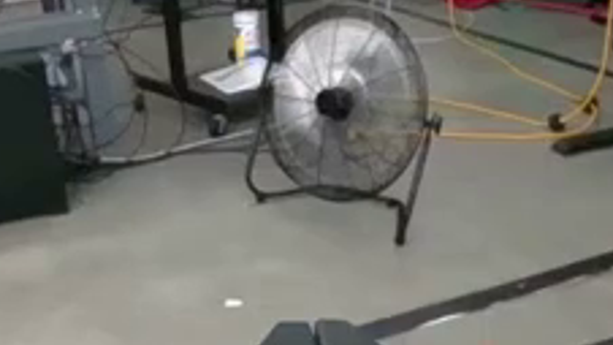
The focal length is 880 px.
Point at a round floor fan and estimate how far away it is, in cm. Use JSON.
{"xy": [345, 120], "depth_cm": 232.4}
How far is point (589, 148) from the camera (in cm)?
276.6
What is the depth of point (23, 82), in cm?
247.5
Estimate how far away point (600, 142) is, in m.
2.77
